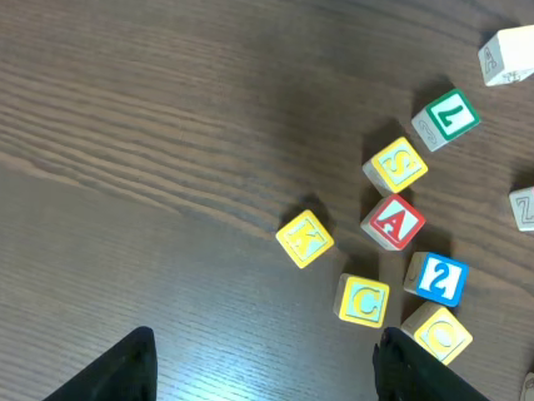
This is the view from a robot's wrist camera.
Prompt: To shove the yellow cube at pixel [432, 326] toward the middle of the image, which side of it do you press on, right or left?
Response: right

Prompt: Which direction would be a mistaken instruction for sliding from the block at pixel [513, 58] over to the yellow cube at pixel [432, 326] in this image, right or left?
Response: right

